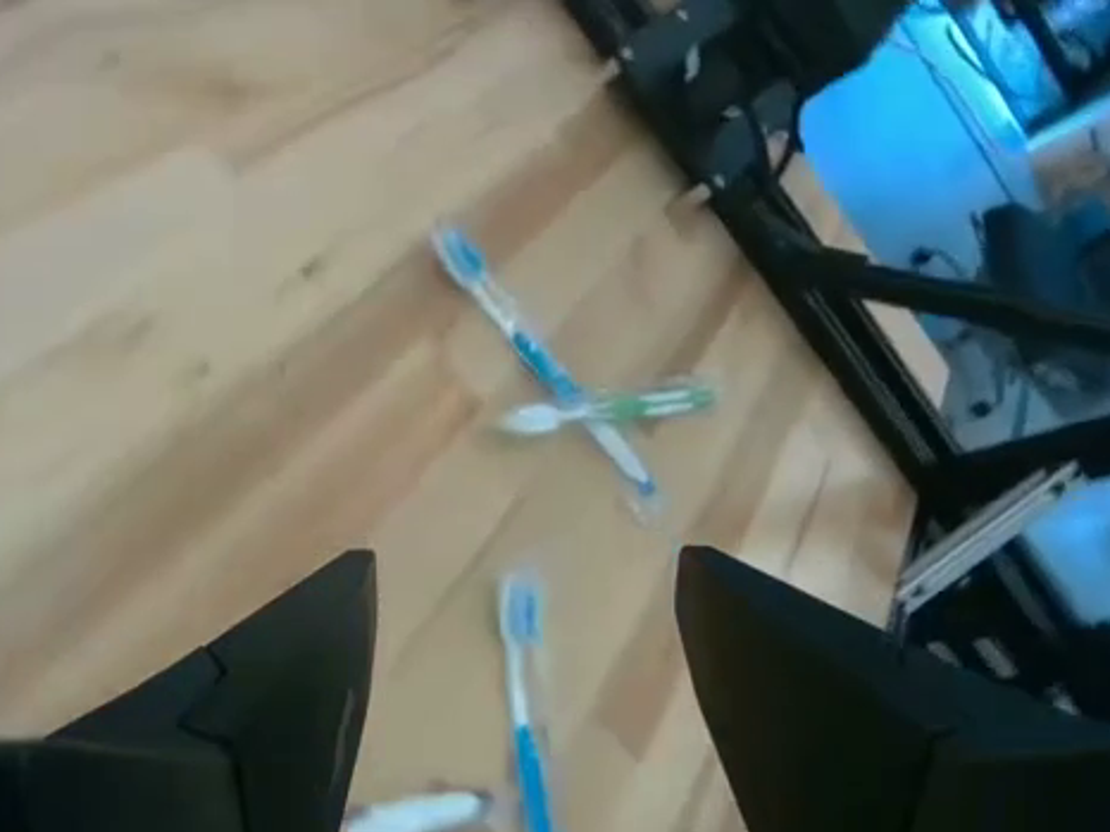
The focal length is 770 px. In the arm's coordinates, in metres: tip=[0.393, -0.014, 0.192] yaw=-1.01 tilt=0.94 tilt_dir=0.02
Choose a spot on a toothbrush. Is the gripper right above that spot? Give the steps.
Toothbrush: at (518, 587)
Spot straight below the gripper: (156, 690)
Gap right in the picture ≈ 0.148 m
Gap up in the picture ≈ 0.053 m
Picture right, in the arm's axes = (cos(yaw), sin(yaw)) = (cos(-1.01), sin(-1.01)) = (0.532, -0.847)
Picture up, in the arm's axes = (-sin(yaw), cos(yaw)) = (0.847, 0.532)
Move = gap right * picture right + gap up * picture up = 0.148 * (0.532, -0.847) + 0.053 * (0.847, 0.532) = (0.124, -0.097) m
Target = tip + move = (0.393, -0.014) + (0.124, -0.097) = (0.517, -0.111) m
Length of the move = sqrt(0.124^2 + (-0.097)^2) = 0.157 m
Lined up (within 0.02 m)? 0.157 >= 0.02, so no
